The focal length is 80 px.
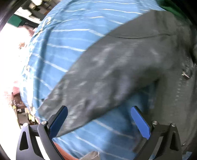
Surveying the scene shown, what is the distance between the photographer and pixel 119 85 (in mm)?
159

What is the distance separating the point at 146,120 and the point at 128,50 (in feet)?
0.502

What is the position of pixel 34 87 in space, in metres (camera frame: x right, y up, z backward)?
(-0.251, -0.027, -0.225)

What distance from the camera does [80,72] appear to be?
18.5 centimetres

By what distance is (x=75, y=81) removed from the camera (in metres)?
0.186

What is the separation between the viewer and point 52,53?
0.765ft

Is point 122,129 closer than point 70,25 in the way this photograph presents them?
Yes

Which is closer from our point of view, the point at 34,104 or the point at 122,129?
the point at 122,129

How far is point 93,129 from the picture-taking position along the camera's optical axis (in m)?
0.172

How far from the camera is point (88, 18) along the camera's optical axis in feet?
0.689

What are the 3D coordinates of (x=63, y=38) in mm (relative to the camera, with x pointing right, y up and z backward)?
(-125, 149, -227)

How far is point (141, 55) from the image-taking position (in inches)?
6.09

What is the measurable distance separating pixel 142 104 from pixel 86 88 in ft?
0.445

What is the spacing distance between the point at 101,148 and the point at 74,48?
12.04 inches

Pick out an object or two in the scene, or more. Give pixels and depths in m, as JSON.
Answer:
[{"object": "dark grey-black jacket", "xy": [123, 68], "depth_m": 0.162}, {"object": "blue striped sheet", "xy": [63, 40], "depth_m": 0.226}]

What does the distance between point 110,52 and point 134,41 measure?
72 mm

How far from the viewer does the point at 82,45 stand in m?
0.201
